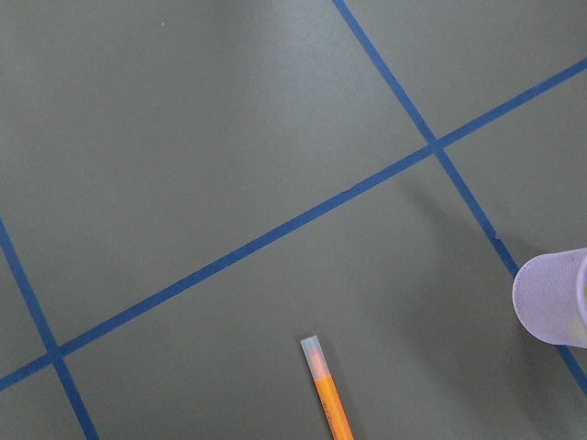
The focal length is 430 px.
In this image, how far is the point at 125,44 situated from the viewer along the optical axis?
43.1 cm

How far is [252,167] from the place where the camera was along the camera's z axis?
41.0 cm

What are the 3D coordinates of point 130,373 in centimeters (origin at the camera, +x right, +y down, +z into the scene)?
(-14.4, 13.5, 37.7)

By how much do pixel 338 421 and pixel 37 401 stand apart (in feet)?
0.868

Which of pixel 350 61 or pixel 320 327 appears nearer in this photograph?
pixel 320 327

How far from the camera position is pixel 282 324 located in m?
0.384

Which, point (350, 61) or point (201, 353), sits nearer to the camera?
point (201, 353)

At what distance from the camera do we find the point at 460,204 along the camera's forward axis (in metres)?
0.404

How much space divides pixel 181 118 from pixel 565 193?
1.243 feet

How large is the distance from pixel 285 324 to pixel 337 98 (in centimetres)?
22.4

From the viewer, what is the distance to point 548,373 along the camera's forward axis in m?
0.378

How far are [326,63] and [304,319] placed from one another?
253mm

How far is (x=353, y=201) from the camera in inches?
15.91

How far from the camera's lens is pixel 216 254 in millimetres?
395

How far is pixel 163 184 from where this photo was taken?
40.6 cm

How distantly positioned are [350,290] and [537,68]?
296 millimetres

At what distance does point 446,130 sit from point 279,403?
0.987ft

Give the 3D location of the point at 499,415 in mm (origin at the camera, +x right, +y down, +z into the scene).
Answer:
(180, 170, 372)

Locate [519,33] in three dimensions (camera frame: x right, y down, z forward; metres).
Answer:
(0.233, -0.195, 0.438)

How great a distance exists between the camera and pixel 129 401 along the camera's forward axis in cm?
37.3

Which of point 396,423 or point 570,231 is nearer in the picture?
point 396,423
